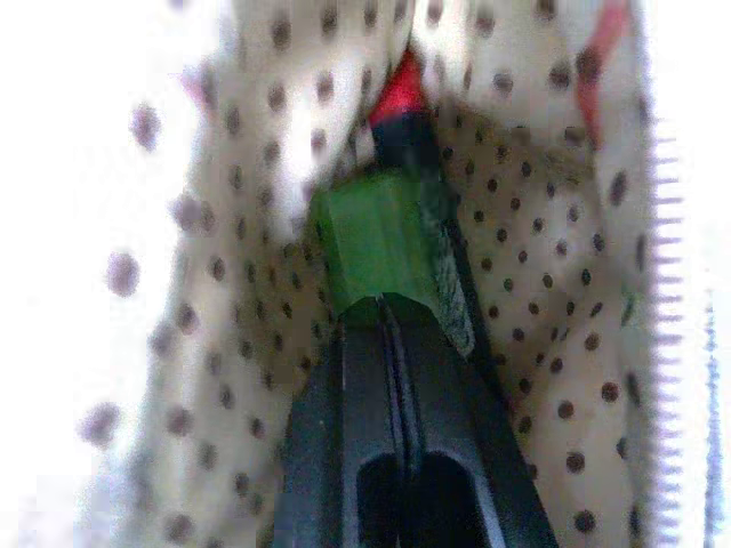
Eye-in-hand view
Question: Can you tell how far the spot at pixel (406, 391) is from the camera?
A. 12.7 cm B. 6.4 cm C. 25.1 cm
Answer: B

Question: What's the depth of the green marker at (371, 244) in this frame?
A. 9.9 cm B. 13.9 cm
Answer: A

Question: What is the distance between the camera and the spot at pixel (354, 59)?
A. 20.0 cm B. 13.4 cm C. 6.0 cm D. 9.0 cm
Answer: D

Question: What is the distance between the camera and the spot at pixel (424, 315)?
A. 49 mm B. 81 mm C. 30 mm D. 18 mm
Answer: B

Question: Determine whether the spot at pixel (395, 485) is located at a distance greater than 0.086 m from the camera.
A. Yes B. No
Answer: B

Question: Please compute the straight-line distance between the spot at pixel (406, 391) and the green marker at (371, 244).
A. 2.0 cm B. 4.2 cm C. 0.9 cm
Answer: B

